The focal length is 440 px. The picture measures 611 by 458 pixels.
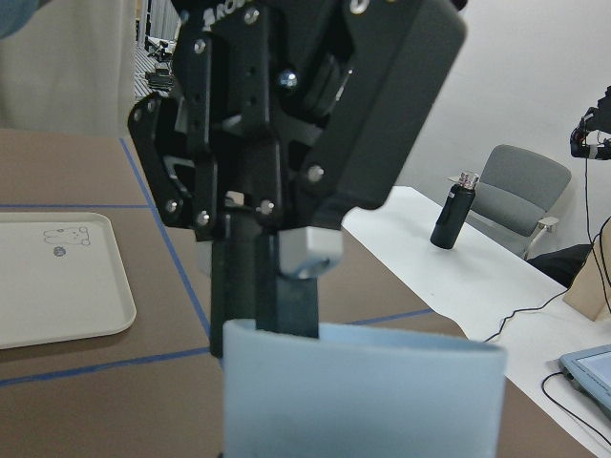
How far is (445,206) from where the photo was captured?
1270mm

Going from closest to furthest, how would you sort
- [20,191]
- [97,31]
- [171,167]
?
[171,167], [20,191], [97,31]

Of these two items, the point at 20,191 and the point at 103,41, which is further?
the point at 103,41

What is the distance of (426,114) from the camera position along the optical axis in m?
0.121

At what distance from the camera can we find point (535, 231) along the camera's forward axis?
235.9 cm

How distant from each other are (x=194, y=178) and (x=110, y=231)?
644mm

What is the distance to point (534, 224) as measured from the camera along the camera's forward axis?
2341 mm

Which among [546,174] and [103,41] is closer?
[103,41]

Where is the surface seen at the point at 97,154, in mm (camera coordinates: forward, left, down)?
(1033, 489, -172)

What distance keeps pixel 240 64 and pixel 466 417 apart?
12.2 cm

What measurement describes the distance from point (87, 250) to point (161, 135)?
0.598 meters

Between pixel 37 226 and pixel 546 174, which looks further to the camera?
pixel 546 174

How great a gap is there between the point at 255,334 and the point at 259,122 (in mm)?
61

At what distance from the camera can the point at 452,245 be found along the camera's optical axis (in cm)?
129.8

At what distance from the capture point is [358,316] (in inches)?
27.99

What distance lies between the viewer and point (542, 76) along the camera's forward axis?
2.446m

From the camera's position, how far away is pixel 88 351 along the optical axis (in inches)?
20.27

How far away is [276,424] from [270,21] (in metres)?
0.116

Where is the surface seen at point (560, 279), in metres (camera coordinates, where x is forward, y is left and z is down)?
(1.324, -0.763, 0.155)

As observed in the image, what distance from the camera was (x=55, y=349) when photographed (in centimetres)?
50.6

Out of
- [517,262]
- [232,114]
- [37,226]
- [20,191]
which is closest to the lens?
[232,114]

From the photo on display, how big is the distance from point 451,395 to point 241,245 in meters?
0.077

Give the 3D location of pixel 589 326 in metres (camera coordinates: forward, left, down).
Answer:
(1.088, -0.699, 0.246)
